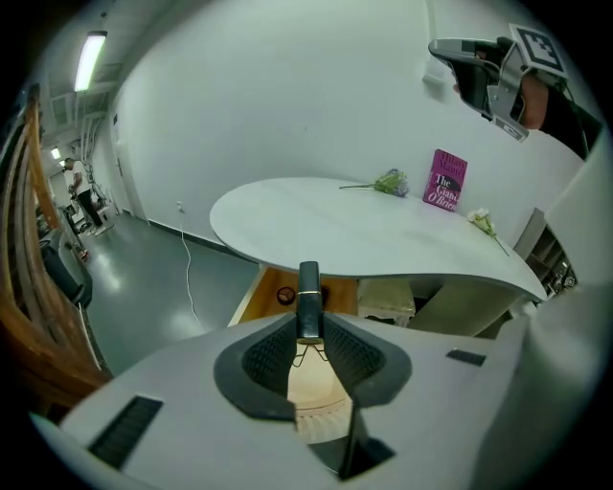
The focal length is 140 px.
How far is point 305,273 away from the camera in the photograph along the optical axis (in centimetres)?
12.5

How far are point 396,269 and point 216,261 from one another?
1.32 meters

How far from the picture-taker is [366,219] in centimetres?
28.9

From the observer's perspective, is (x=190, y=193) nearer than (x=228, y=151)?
No

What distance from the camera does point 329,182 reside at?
22.06 inches

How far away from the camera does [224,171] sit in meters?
0.79

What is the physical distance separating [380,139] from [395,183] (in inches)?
8.38

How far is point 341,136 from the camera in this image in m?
0.54

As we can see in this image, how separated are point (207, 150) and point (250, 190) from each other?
74.1 cm

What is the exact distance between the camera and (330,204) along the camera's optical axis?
1.135 ft

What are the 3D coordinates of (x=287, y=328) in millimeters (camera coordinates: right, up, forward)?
(-14, -60, 93)

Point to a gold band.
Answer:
[308,293]

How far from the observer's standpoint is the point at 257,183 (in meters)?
0.48

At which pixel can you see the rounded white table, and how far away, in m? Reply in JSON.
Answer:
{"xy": [383, 240], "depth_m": 0.226}

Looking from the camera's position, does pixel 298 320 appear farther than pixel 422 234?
No

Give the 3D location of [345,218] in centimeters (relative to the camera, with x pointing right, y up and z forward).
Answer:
(7.7, 5.1, 28.4)

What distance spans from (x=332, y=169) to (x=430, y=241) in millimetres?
533

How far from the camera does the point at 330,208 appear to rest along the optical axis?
323 millimetres

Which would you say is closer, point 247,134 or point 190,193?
point 247,134

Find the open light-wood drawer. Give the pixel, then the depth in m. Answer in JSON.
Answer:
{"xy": [255, 298], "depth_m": 0.272}
